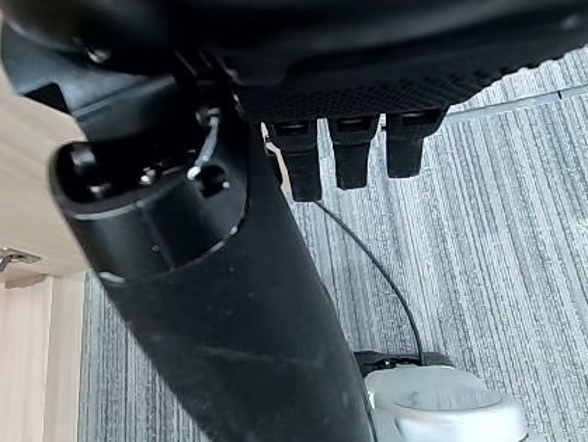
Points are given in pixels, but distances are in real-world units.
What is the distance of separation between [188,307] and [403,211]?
572 mm

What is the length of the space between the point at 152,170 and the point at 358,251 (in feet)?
1.846

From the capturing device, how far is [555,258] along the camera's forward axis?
55.2cm

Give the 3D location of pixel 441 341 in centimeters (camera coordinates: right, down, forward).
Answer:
(19.4, 15.9, 55.3)

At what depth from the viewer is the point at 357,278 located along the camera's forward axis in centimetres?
60.3

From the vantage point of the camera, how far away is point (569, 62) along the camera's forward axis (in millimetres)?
622

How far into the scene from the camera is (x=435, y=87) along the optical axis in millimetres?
64

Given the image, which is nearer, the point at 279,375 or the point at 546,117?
the point at 279,375

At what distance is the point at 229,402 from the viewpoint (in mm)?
89

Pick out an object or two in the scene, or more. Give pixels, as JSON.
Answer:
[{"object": "grey carpet", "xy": [577, 226]}]

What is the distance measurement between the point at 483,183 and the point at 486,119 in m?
0.101

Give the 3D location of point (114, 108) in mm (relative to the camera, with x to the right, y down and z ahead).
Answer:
(-26, -16, 62)

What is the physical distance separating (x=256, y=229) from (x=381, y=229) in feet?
1.834

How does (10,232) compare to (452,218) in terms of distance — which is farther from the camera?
(452,218)

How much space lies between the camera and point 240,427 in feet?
0.308

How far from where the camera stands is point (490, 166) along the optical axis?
1.988ft

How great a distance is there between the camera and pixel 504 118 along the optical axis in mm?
622

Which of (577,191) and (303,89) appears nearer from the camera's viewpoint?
(303,89)
